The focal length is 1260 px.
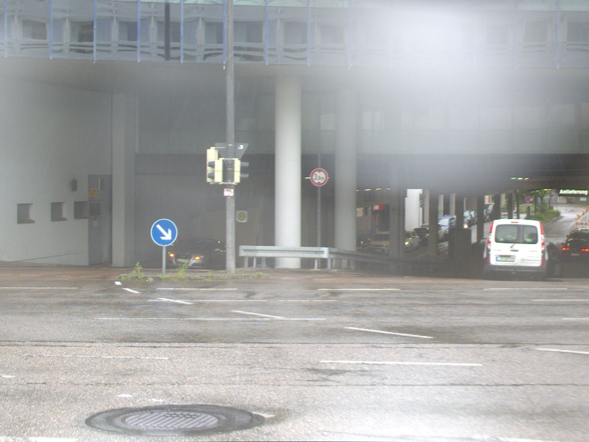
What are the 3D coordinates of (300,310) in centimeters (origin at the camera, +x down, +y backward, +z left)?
(123, -1739, -9)

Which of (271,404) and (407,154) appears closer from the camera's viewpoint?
(271,404)

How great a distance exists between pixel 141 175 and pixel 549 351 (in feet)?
123

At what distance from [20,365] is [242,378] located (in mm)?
2222

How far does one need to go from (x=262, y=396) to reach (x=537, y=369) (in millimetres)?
2899

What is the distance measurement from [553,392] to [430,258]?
157 ft

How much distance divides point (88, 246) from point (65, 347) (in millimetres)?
32931

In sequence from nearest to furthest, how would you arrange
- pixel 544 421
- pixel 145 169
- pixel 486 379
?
1. pixel 544 421
2. pixel 486 379
3. pixel 145 169

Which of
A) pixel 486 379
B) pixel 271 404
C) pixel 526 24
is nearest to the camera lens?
pixel 271 404

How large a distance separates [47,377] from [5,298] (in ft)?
31.2

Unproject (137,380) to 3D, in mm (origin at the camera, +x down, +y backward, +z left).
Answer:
(1336, -10646, 1330)

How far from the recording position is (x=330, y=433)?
8.29 meters

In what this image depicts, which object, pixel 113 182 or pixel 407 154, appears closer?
pixel 113 182

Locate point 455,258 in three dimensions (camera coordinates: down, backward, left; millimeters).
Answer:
(1915, -65314, -8311)

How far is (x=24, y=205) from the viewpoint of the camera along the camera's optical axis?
41102mm

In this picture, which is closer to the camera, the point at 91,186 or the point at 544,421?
the point at 544,421

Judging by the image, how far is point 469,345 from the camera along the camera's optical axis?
521 inches

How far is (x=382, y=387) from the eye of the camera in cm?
1028

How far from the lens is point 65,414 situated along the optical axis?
893cm

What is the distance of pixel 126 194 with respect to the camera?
4848 cm

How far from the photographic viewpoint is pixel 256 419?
28.6ft

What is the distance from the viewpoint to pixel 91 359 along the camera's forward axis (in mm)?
12131

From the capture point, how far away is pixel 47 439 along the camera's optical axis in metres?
8.09
